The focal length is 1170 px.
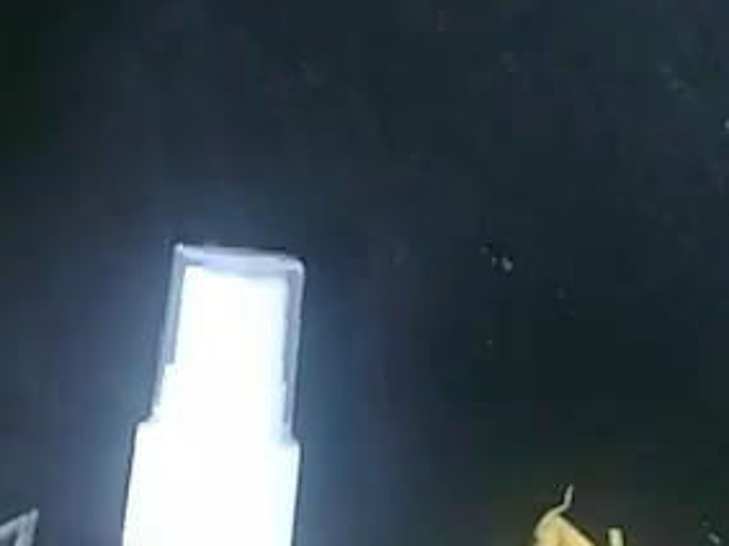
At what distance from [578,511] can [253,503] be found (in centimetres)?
5.0

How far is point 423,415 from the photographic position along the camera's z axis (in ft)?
0.575

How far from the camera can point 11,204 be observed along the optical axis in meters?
0.175

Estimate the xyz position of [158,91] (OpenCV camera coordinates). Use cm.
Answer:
(-3.0, -2.7, 17.5)

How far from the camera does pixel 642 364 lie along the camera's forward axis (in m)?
0.175

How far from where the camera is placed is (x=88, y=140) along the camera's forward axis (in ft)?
0.574

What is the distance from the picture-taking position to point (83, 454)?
0.575ft

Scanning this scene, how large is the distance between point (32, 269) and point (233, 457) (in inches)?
1.85

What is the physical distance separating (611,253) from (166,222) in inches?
2.52

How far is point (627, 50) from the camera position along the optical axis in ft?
0.573

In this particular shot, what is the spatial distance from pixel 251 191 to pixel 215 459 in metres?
0.043

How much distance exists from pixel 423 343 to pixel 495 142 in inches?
1.19

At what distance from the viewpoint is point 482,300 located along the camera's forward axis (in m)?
0.175

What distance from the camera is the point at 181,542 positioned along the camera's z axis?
5.98 inches

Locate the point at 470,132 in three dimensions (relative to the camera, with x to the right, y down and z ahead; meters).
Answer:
(0.015, -0.020, 0.175)

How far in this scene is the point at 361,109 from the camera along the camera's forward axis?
17.5 centimetres

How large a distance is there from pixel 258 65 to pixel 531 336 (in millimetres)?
56

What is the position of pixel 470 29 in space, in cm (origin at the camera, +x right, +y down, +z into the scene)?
(1.4, -3.4, 17.5)
